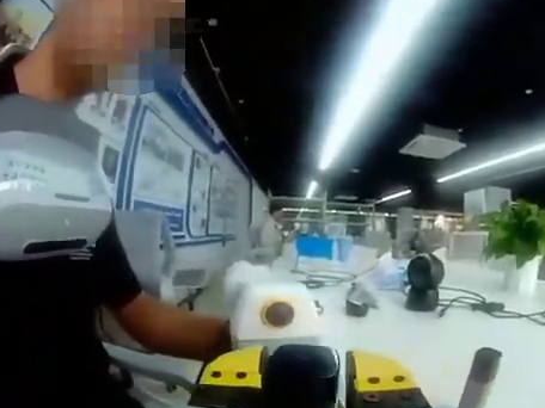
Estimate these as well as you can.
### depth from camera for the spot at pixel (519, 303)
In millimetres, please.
399 millimetres

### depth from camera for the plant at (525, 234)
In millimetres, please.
471 millimetres

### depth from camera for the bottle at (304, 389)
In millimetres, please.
74 millimetres

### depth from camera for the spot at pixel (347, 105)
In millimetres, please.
3028 millimetres

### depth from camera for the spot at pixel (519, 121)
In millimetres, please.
2093 millimetres

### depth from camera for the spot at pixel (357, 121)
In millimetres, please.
3420 millimetres

